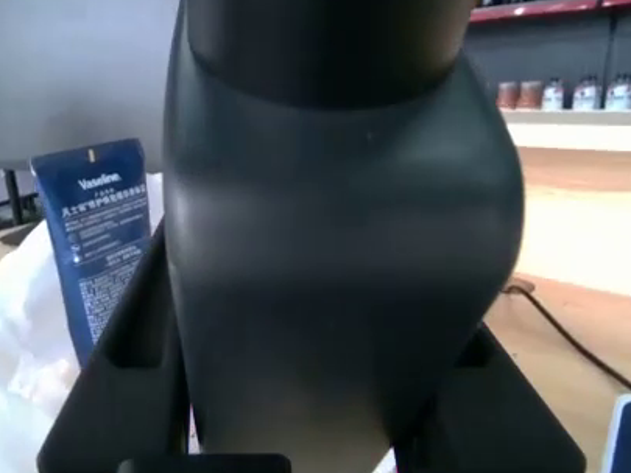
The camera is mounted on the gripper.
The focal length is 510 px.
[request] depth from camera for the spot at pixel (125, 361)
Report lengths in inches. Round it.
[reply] 3 in
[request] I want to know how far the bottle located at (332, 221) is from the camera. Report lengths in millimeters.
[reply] 53 mm
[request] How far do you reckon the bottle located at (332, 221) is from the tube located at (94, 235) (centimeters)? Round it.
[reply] 31 cm
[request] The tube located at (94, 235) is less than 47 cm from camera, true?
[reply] yep
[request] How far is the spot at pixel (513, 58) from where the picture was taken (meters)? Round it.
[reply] 1.85 m
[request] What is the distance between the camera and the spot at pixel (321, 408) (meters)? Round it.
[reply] 0.08 m
